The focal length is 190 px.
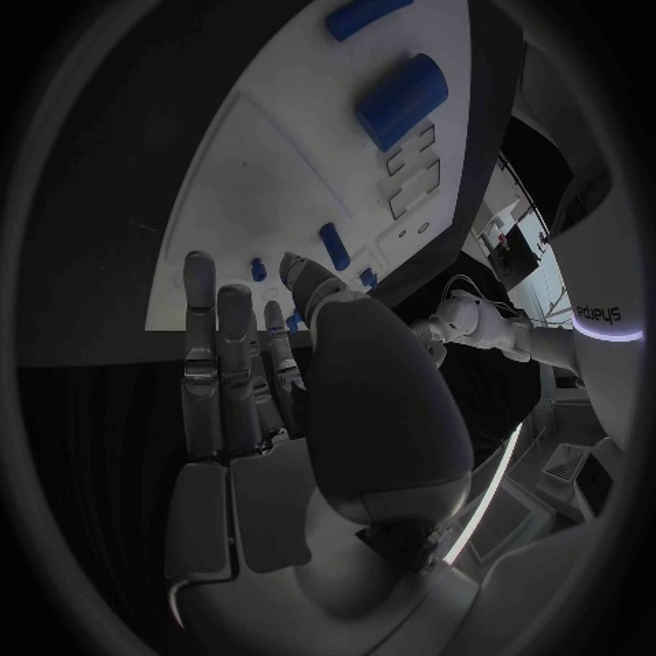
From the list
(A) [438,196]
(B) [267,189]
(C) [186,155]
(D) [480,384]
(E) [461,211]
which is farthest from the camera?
(D) [480,384]

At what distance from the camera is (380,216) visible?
229mm

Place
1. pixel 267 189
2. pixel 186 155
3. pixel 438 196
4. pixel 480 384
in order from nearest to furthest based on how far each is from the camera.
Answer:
1. pixel 186 155
2. pixel 267 189
3. pixel 438 196
4. pixel 480 384

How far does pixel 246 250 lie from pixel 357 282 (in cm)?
23.7

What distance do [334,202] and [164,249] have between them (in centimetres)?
15.7

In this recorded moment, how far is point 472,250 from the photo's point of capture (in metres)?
1.261

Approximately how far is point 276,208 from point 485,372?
5.378ft

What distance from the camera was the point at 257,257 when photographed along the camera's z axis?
174mm

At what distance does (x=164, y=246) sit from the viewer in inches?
4.47

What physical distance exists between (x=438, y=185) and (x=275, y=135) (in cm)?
20.4

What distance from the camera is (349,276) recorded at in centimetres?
31.6

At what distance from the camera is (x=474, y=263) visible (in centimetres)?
124.7

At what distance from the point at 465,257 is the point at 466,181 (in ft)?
4.807

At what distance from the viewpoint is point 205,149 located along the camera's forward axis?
8.5 centimetres

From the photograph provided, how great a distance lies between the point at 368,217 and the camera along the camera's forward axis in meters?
0.222

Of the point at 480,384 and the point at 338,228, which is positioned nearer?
the point at 338,228

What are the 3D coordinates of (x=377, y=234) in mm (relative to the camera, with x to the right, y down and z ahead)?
(85, -114, 260)

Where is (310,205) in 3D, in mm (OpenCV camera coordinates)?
(-10, -89, 154)

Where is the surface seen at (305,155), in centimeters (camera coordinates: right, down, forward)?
(-1.3, -11.1, 12.3)

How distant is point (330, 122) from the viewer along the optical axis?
0.108m

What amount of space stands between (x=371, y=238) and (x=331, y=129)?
0.163 metres

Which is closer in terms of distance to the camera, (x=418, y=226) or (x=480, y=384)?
(x=418, y=226)

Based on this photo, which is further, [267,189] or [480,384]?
[480,384]
